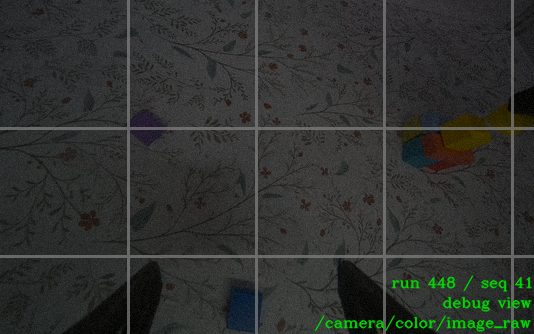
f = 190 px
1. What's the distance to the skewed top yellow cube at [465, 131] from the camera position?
~23 cm
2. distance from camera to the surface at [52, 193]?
~19 cm
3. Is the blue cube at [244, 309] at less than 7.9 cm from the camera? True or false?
False
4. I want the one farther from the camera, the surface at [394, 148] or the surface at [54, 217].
The surface at [394, 148]
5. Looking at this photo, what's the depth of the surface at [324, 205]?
~24 cm
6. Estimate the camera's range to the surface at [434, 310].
~22 cm
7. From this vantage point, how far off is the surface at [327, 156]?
~26 cm
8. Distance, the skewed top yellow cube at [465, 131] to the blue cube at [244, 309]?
~32 cm
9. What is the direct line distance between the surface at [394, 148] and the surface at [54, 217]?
~44 cm
